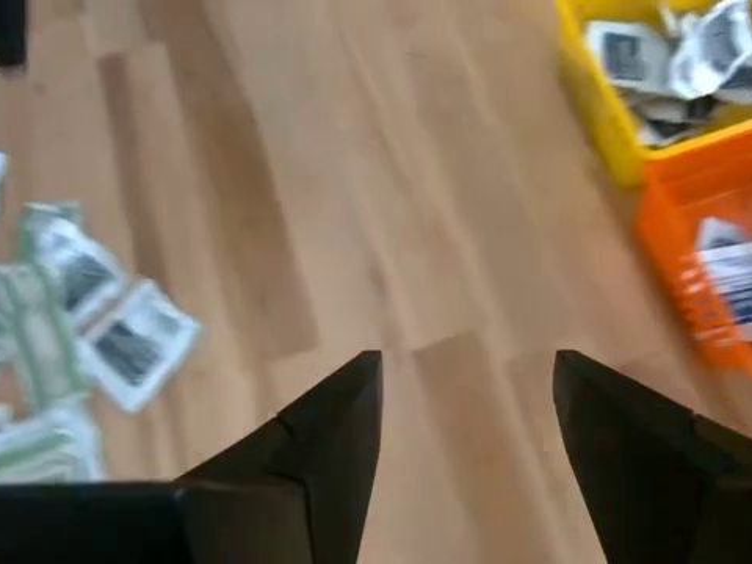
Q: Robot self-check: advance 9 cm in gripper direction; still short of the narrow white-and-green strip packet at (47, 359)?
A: yep
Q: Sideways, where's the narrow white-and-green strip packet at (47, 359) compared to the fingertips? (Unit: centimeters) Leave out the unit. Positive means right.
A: -21.2
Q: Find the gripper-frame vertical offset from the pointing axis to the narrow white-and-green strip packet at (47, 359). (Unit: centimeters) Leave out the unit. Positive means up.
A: -7.7
